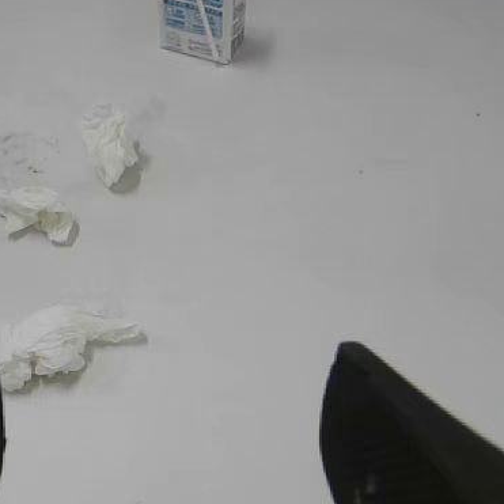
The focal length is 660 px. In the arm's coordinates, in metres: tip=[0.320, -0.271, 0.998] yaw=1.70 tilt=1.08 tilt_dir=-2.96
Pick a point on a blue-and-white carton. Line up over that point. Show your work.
Blue-and-white carton: pixel (211, 8)
Spot straight below the gripper: below the image
Error right in the image ≈ 0.026 m
Error up in the image ≈ 0.403 m
Image right, in the arm's axes = (cos(yaw), sin(yaw)) = (cos(1.70), sin(1.70)) = (-0.129, 0.992)
Image up, in the arm's axes = (-sin(yaw), cos(yaw)) = (-0.992, -0.129)
Move = error right * image right + error up * image up = 0.026 * (-0.129, 0.992) + 0.403 * (-0.992, -0.129) = (-0.403, -0.026) m
New position = tip + move = (0.320, -0.271) + (-0.403, -0.026) = (-0.083, -0.297) m
Distance to move = sqrt((-0.403)^2 + (-0.026)^2) = 0.404 m
Lined up before the move (within 0.02 m)? 0.404 >= 0.02, so no
